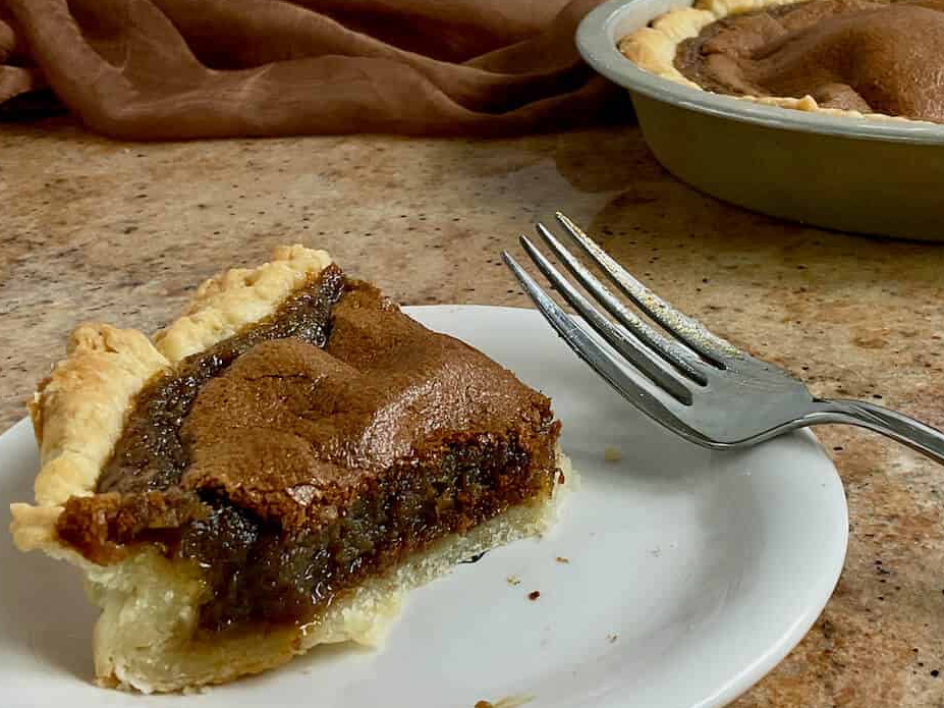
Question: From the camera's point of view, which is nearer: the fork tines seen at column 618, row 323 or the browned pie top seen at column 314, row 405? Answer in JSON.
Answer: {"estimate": "browned pie top"}

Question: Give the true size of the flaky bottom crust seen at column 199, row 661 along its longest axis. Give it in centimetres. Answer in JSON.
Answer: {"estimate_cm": 7.9}

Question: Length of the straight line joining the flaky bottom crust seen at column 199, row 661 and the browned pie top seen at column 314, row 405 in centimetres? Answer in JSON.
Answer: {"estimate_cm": 5.4}

